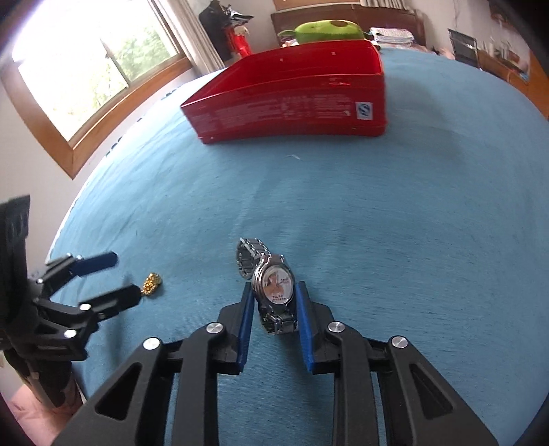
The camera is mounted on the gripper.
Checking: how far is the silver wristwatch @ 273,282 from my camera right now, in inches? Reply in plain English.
The camera is separated from the silver wristwatch @ 273,282 by 4.5 in.

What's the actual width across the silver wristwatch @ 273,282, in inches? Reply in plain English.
The true width of the silver wristwatch @ 273,282 is 0.9 in.

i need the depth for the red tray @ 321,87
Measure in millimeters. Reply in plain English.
The distance between the lens and the red tray @ 321,87 is 155 mm.

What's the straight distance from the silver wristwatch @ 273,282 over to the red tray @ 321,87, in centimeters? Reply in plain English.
The Euclidean distance from the silver wristwatch @ 273,282 to the red tray @ 321,87 measures 17.0 cm.

